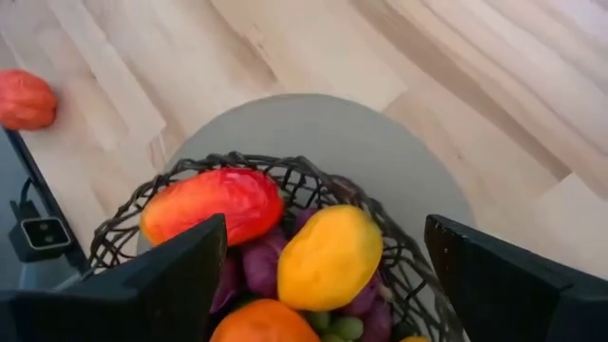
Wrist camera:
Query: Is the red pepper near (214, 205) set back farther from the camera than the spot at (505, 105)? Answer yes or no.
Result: no
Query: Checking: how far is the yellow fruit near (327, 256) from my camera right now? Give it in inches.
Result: I'd estimate 7.3 in.
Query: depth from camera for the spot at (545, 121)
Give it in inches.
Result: Depth: 10.8 in.
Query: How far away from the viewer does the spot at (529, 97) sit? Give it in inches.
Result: About 11.0 in.
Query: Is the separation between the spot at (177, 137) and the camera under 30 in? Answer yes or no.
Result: yes
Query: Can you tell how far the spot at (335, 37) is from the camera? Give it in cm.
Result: 33.2 cm or so.
